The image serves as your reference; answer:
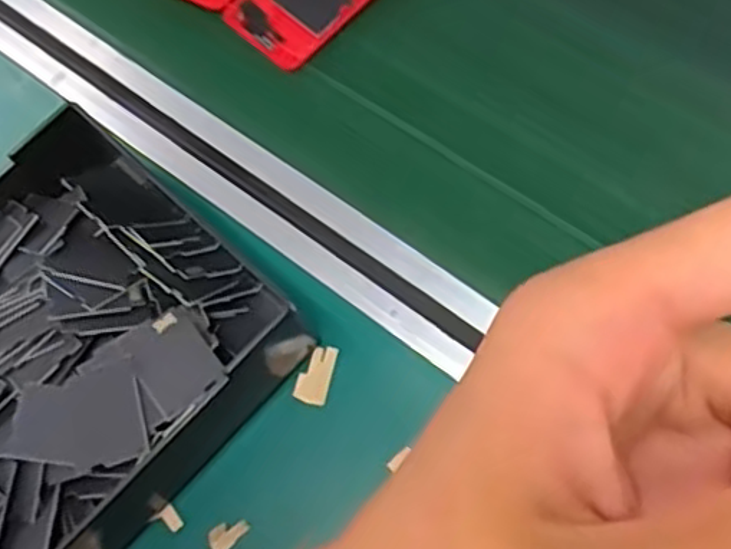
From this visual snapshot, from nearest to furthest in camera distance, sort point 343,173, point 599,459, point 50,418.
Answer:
1. point 599,459
2. point 50,418
3. point 343,173

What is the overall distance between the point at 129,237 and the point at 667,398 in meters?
0.29

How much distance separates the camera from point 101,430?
13.93 inches

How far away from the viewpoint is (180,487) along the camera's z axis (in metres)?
0.39

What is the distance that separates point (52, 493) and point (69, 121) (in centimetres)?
17.3

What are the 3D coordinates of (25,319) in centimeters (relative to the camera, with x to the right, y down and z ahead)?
(-14.7, 1.9, 38.3)

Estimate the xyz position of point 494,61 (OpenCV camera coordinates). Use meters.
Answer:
(0.072, -0.118, 0.459)

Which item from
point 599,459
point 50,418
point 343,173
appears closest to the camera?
point 599,459

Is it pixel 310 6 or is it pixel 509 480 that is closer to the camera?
pixel 509 480

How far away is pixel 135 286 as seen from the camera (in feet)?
1.28

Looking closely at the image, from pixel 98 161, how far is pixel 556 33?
0.26 m

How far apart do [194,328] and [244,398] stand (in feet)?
0.16

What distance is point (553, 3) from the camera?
46.7 centimetres

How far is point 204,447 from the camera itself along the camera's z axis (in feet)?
1.29

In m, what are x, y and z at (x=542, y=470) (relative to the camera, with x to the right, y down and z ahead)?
(0.031, 0.034, 0.145)

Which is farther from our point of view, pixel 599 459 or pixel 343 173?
pixel 343 173

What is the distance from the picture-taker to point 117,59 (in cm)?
50.7

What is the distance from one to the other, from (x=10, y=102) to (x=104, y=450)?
0.39 m

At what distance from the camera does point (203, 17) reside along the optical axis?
49.4cm

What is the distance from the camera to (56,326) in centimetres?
37.3

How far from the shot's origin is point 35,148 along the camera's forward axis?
1.357ft

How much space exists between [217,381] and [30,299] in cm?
9.8
